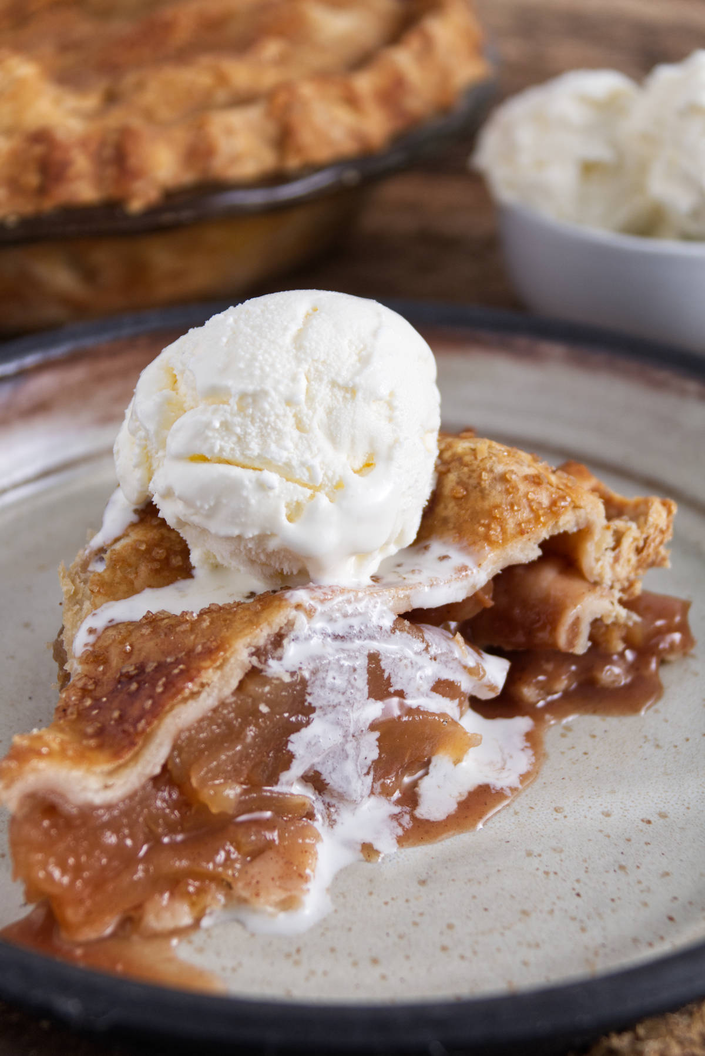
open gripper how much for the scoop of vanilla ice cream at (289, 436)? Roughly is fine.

0.06 meters.

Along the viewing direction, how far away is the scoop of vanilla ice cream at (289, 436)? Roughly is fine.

0.28 meters.

